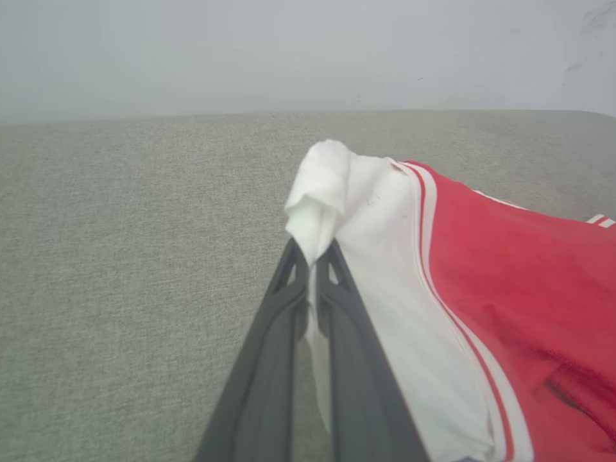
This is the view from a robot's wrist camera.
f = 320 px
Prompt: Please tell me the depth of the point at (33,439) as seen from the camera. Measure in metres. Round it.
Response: Looks like 0.13 metres.

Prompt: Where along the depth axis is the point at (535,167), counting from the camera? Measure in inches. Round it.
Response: Maybe 12 inches.

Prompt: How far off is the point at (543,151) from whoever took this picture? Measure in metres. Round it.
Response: The camera is 0.34 metres from the point at (543,151).

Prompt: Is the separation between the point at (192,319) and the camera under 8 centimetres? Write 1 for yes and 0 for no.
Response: 0

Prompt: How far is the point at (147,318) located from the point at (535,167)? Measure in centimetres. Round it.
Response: Somewhere around 37 centimetres.

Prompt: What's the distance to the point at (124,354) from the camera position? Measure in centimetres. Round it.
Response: That's 16 centimetres.

